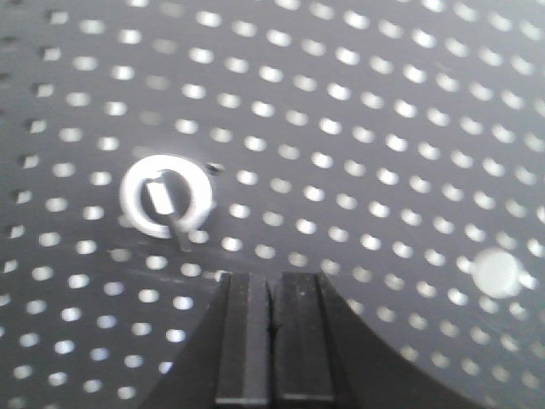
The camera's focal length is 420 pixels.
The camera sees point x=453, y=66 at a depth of 19.9 centimeters.
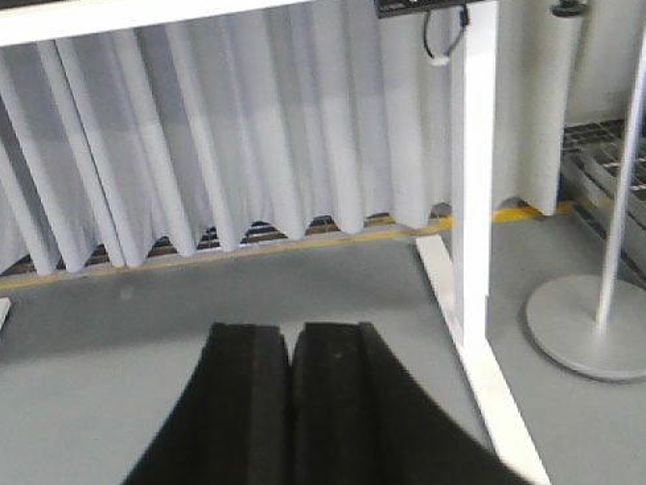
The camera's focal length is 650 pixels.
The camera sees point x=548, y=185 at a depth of 160.4 centimeters.
